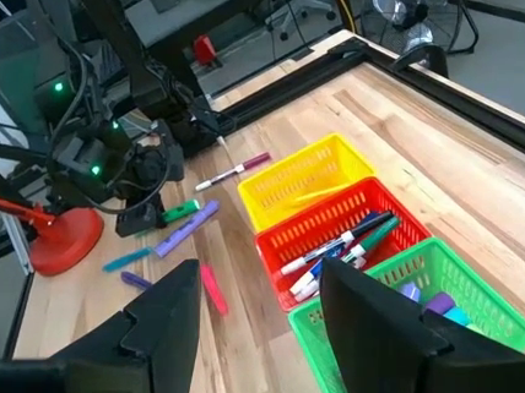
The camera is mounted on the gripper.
Query: Hey, are your fingertips off to the right of the green basket at (428, 265)? Yes or no?
Result: No.
Query: If the robot picked up the green basket at (428, 265), would it need to carry it left or right to reach the red basket at (333, 216)?
Result: left
